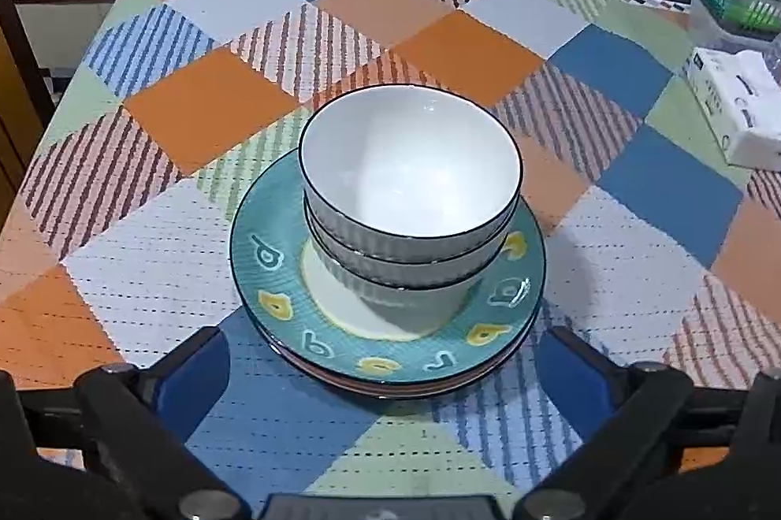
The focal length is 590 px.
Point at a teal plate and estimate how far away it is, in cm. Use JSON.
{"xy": [495, 314], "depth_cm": 35.6}
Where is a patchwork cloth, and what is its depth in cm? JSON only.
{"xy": [683, 257], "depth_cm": 43.5}
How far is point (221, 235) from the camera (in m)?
0.418
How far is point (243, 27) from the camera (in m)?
0.590
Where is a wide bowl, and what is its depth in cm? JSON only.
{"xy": [411, 172], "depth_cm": 31.7}
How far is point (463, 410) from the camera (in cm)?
34.5
